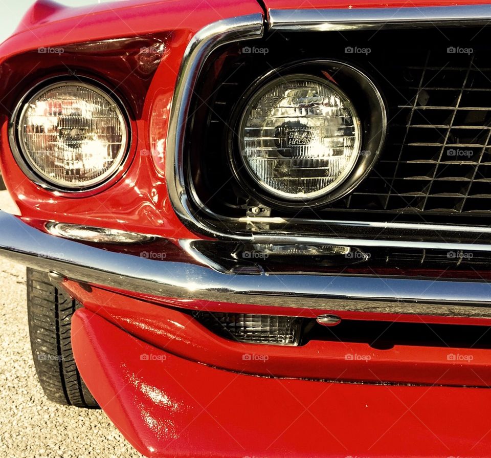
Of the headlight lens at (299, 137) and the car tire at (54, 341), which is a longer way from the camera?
car tire

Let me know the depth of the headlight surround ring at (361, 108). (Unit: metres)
0.805

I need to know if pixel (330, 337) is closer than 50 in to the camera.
Yes

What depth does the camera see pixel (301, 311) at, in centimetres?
81.0

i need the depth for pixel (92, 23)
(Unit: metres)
0.799

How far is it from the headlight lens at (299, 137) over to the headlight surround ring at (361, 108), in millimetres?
79

